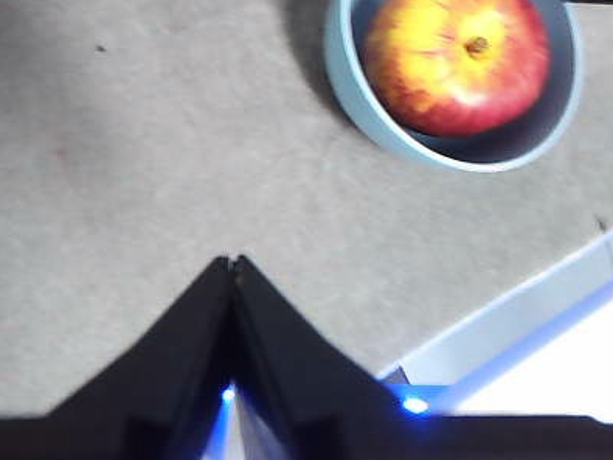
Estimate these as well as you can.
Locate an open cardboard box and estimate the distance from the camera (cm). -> Not in the image.
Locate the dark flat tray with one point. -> Not in frame.
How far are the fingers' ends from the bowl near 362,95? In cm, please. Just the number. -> 17.3
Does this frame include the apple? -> Yes.
